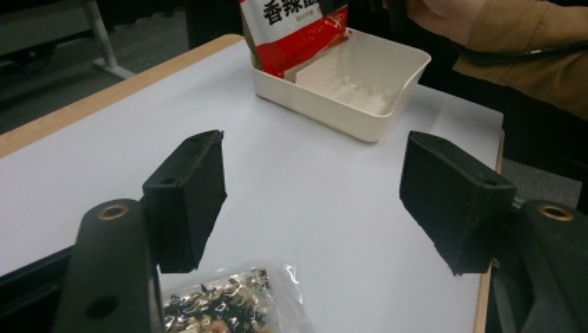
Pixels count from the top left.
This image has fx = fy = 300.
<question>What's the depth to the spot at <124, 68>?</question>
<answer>172.4 cm</answer>
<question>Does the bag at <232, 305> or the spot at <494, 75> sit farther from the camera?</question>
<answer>the spot at <494, 75></answer>
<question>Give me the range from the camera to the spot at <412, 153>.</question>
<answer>9.9 cm</answer>
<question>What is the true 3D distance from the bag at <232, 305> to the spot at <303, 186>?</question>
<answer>15.7 cm</answer>
